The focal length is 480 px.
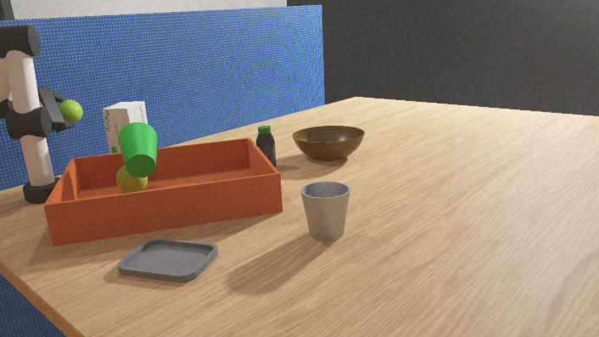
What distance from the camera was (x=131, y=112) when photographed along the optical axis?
110.1 centimetres

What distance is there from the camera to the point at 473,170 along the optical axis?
1075 mm

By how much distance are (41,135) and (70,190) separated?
0.133 m

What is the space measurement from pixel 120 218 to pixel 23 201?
0.352 m

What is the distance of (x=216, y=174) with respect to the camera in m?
1.125

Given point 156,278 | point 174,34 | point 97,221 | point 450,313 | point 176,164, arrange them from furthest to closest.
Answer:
point 174,34, point 176,164, point 97,221, point 156,278, point 450,313

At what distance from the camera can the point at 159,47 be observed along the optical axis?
1539 millimetres

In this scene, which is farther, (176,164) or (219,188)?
(176,164)

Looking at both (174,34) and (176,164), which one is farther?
(174,34)

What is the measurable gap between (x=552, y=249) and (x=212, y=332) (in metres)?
0.501

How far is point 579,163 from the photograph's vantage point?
1085 mm

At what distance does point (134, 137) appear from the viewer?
0.971 m

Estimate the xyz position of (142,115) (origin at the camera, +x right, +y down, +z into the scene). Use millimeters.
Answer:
(-377, -129, 1154)

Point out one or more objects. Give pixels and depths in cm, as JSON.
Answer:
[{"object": "bowl", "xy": [328, 136], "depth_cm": 129.0}, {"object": "tray", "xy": [169, 260], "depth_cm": 72.7}, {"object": "cup", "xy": [138, 148], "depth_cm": 94.7}]

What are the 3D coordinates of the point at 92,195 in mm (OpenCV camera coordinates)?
(-448, 58, 1024)

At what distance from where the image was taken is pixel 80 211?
0.793m

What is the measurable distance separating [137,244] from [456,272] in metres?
0.500

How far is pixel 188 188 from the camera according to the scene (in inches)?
32.85
